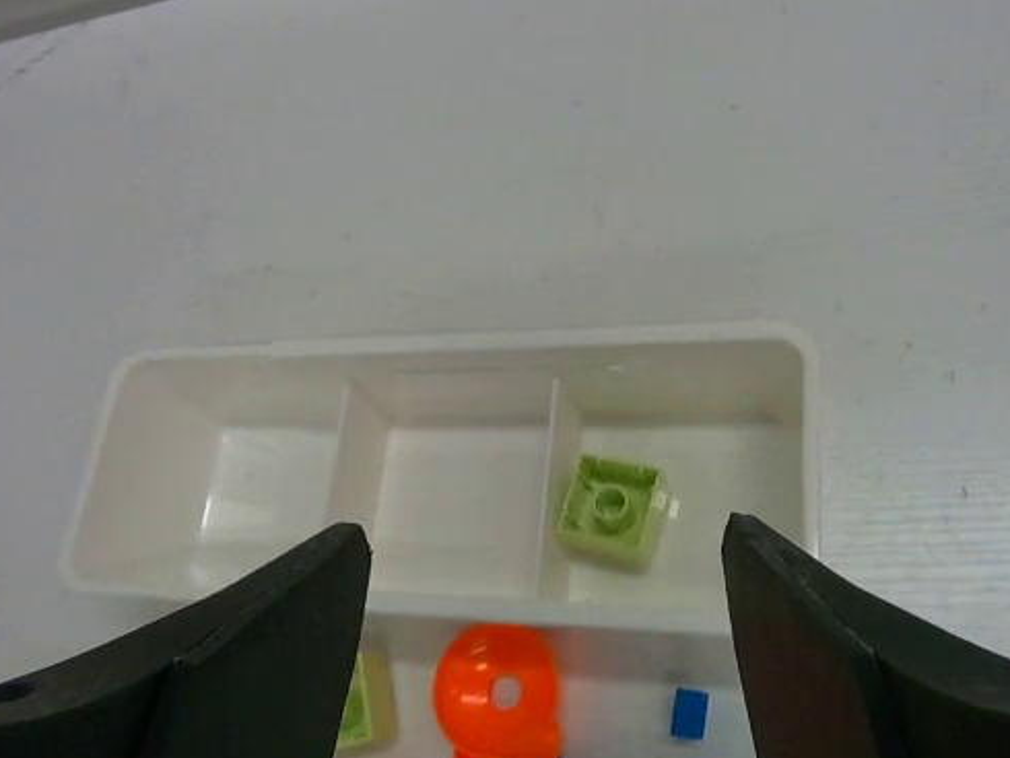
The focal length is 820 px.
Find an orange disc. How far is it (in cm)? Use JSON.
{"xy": [512, 730], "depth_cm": 28.8}
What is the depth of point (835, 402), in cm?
30.8
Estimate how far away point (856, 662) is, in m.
0.08
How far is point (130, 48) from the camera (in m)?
0.50
